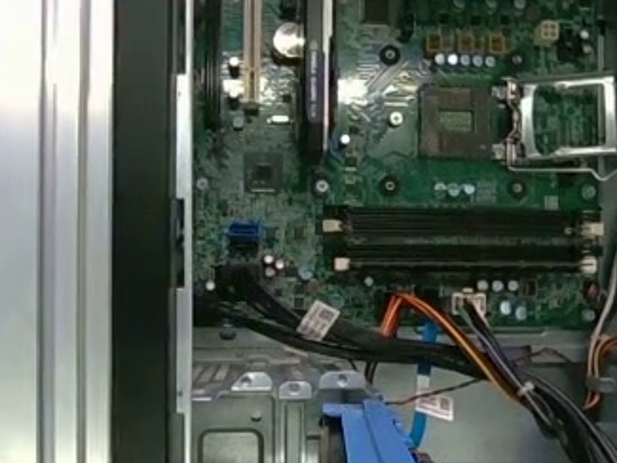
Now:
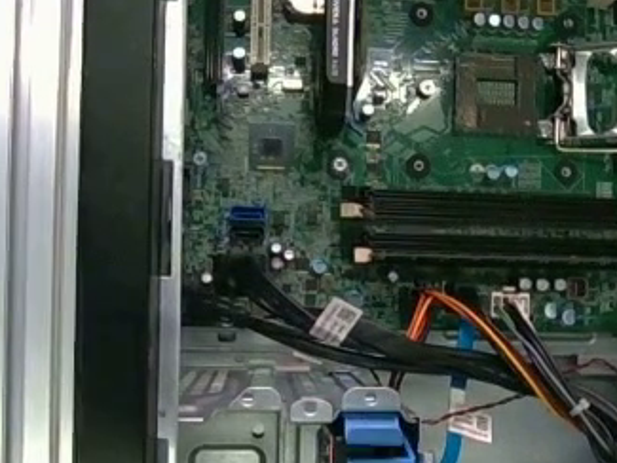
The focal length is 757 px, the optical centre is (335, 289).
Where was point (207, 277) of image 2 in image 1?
[211, 285]
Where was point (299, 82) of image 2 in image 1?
[285, 116]
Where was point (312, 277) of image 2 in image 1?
[300, 283]
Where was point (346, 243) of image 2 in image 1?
[328, 254]
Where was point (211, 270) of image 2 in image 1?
[214, 279]
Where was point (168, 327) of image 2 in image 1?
[182, 329]
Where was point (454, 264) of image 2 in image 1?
[421, 270]
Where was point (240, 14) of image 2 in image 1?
[234, 59]
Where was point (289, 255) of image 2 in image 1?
[280, 264]
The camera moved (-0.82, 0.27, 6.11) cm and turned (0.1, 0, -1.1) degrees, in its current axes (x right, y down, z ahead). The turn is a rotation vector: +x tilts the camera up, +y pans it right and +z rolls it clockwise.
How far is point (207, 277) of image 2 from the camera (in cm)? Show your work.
Same point in image 1: (211, 285)
Lens distortion: small
With the camera's turn undone = (211, 285) rotated by (-0.1, 0, 1.1) degrees = (211, 284)
Parallax in y = 284 - 277 = 7 px, too small to triangulate
Estimated depth ≈ 34.4 cm
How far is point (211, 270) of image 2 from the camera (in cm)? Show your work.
Same point in image 1: (214, 279)
Lens distortion: small
With the camera's turn undone = (214, 279) rotated by (-0.1, 0, 1.1) degrees = (214, 278)
Parallax in y = 278 - 270 = 8 px, too small to triangulate
Estimated depth ≈ 35.1 cm
